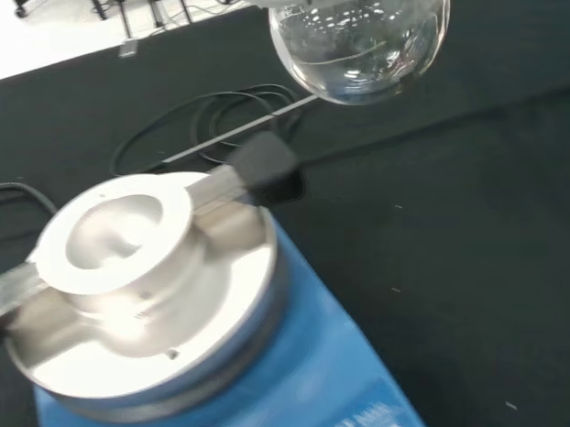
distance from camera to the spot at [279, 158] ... 27.8 centimetres.
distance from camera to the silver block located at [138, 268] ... 24.9 centimetres.
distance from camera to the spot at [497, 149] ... 43.1 centimetres.
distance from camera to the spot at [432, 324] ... 33.6 centimetres.
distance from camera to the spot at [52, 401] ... 28.6 centimetres.
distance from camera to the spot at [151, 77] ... 64.5 centimetres.
